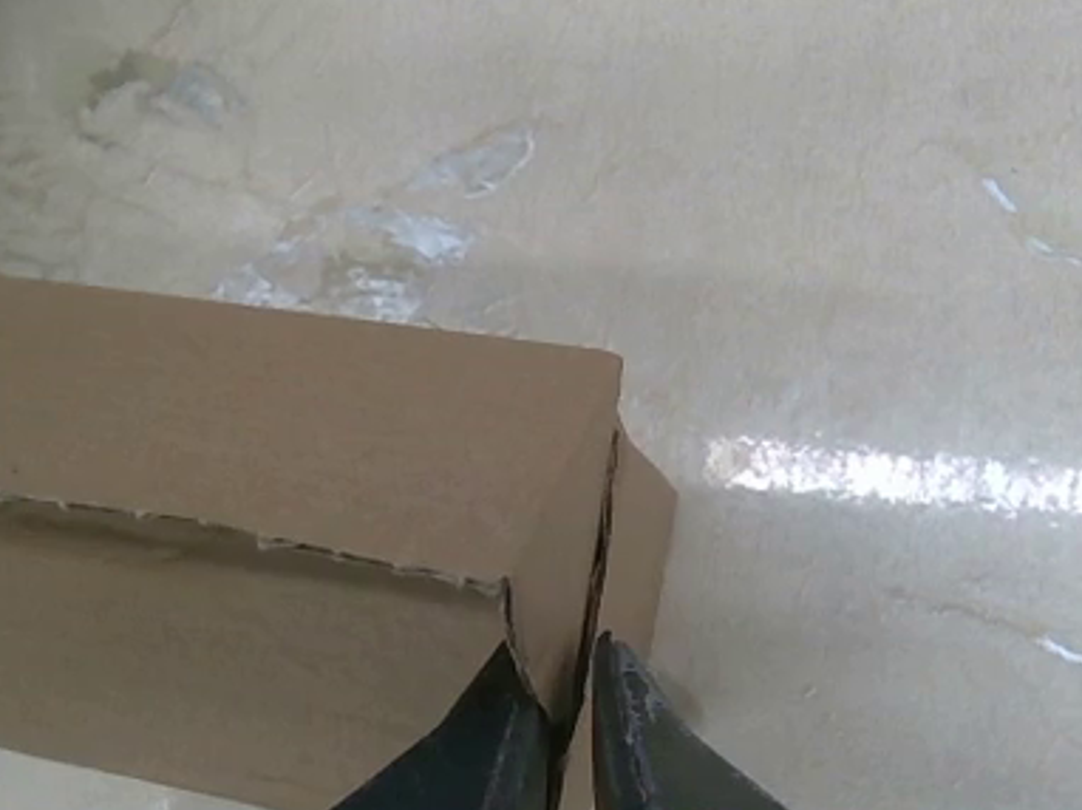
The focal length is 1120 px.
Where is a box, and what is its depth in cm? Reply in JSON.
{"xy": [312, 584], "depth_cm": 15.4}
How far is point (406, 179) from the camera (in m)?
0.27
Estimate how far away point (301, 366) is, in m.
0.14
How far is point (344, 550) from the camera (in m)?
0.11
